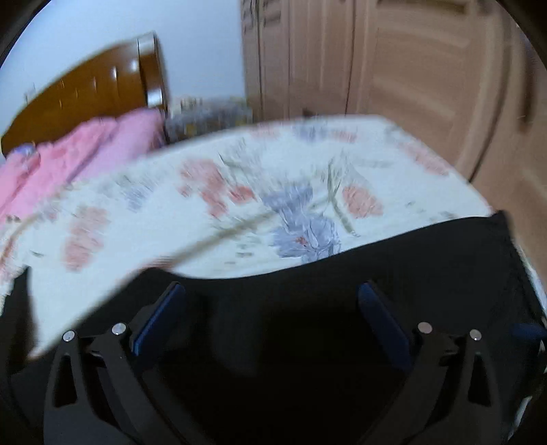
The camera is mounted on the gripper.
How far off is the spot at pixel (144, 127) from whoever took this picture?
856 millimeters
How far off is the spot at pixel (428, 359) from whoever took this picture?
45 millimeters
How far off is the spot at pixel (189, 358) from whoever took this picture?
107 millimeters
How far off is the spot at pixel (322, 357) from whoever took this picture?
107 millimeters
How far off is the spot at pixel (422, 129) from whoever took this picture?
340 millimeters
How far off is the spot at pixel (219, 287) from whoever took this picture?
138 millimeters
